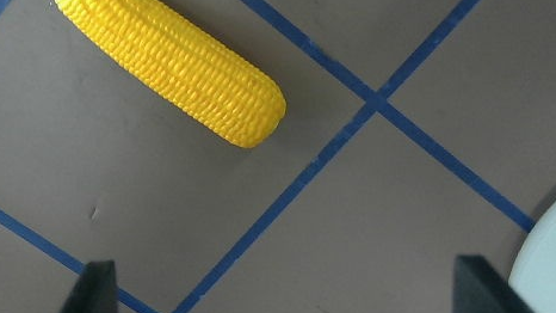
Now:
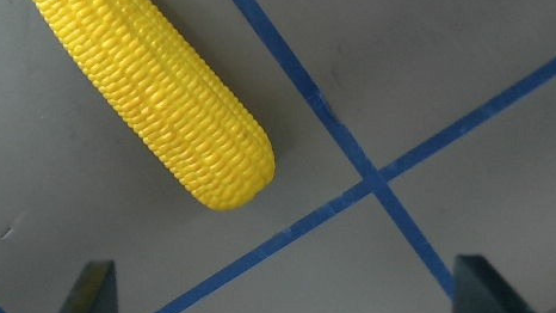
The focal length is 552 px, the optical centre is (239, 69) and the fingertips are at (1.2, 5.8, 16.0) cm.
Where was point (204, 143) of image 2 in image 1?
[223, 94]
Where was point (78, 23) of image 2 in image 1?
[106, 26]
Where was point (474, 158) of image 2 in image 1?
[453, 62]
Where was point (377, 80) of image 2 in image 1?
[353, 18]
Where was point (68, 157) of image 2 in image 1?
[127, 139]
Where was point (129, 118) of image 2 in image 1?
[162, 91]
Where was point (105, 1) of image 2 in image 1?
[122, 6]
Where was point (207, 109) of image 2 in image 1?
[218, 68]
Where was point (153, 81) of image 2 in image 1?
[172, 56]
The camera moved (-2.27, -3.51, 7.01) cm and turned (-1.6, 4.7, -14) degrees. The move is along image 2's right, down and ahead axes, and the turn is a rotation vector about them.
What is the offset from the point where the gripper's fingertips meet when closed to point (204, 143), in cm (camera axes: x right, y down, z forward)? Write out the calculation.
Same point in image 1: (223, 94)
Lens distortion: small
With the camera's turn undone = (223, 94) rotated by (1.6, -4.7, 14) degrees = (174, 69)
Disparity in y = 69 - 143 = -74 px
Pixels from centre = 69 - 69 = 0 px
Depth = (focal length * move down - pixels from centre * move ahead) / disparity = (552 * (-3.51) - 0 * 7.01) / (-74) = (-1937.52 - 0) / (-74) = -1937.52 / (-74) = 26.2 cm
Right of the camera = (x - centre x) * depth / focal length = (204 - 239) * 26.2 / 552 = -1.7 cm
Down from the camera = (y - centre y) * depth / focal length = (143 - 69) * 26.2 / 552 = 3.5 cm
Offset = (right, down, depth) - fingertips = (-1.7, 3.5, 26.2) - (1.2, 5.8, 16.0) = (-2.9, -2.3, 10.2) cm
Would the fingertips close on that exact spot? no
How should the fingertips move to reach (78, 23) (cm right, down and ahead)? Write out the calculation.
Same point in image 1: (106, 26)
Lens distortion: small
With the camera's turn undone = (106, 26) rotated by (1.6, -4.7, 14) degrees = (74, -28)
Disparity in y = -28 - 23 = -51 px
Pixels from centre = -28 - 69 = -97 px
Depth = (focal length * move down - pixels from centre * move ahead) / disparity = (552 * (-3.51) - (-97) * 7.01) / (-51) = (-1937.52 - (-679.97)) / (-51) = -1257.55 / (-51) = 24.7 cm
Right of the camera = (x - centre x) * depth / focal length = (78 - 239) * 24.7 / 552 = -7.2 cm
Down from the camera = (y - centre y) * depth / focal length = (23 - 69) * 24.7 / 552 = -2.1 cm
Offset = (right, down, depth) - fingertips = (-7.2, -2.1, 24.7) - (1.2, 5.8, 16.0) = (-8.4, -7.9, 8.7) cm
Would the fingertips close on that exact spot? no
